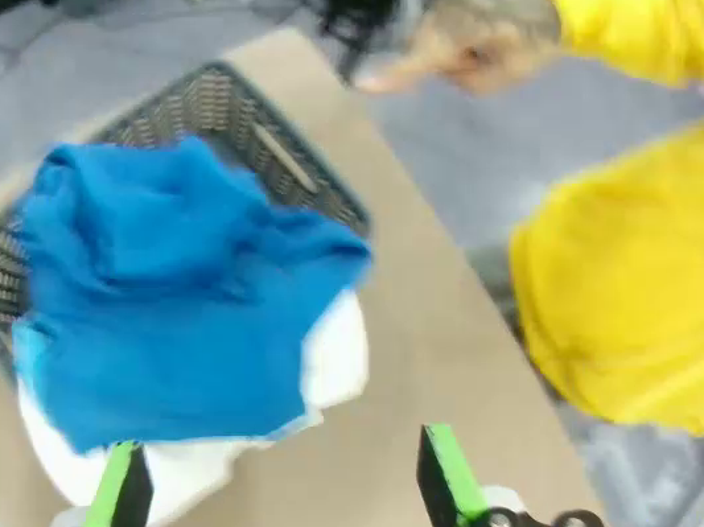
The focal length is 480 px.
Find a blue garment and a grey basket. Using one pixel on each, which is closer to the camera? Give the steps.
Blue garment: at (180, 289), depth ≈ 30.3 cm
Grey basket: at (211, 105), depth ≈ 43.3 cm
Compare the depths: 30.3 < 43.3
Answer: blue garment
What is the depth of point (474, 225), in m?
1.527
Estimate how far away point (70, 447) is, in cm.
31.4
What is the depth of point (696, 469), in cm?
166.9
